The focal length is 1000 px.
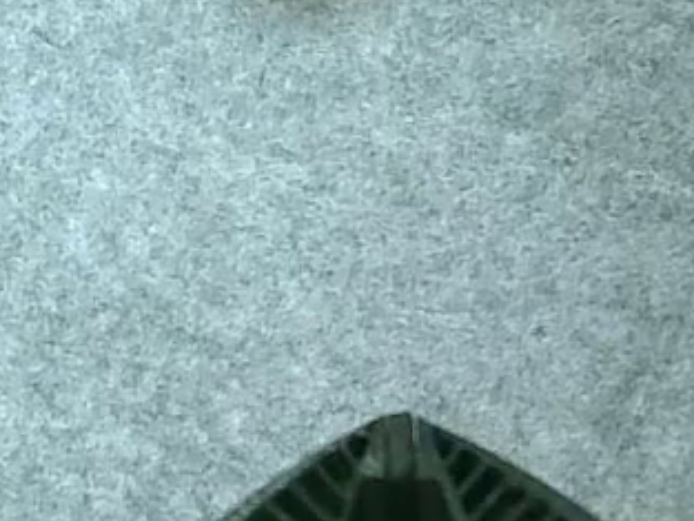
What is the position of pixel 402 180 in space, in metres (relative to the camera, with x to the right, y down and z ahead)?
(0.016, -0.023, 0.290)

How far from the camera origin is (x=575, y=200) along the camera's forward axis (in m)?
0.272

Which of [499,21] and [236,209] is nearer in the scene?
[499,21]

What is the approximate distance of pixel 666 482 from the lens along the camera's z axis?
0.844ft

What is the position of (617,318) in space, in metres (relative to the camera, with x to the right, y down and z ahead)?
(0.073, 0.016, 0.265)

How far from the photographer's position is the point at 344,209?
296 millimetres

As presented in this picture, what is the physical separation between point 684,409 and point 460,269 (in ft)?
0.239

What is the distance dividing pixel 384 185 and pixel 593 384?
0.273 feet

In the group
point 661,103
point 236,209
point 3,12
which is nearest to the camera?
point 661,103

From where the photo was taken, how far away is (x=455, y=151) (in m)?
0.285

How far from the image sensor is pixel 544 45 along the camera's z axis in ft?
0.912

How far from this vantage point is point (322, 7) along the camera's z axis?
303 mm

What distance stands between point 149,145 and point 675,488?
7.37 inches

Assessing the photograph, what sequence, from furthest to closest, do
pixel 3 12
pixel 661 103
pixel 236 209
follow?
pixel 3 12 → pixel 236 209 → pixel 661 103

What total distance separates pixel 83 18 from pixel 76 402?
4.76 inches

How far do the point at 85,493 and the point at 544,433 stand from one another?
0.475ft

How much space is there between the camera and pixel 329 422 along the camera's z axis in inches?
11.56

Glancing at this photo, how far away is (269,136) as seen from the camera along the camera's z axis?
1.006 feet

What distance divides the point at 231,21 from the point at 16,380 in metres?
0.132

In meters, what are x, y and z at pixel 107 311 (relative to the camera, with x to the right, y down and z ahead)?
(-0.073, 0.016, 0.322)

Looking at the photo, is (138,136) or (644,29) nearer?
(644,29)

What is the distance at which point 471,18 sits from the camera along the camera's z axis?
0.939ft

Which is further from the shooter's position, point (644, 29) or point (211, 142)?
point (211, 142)
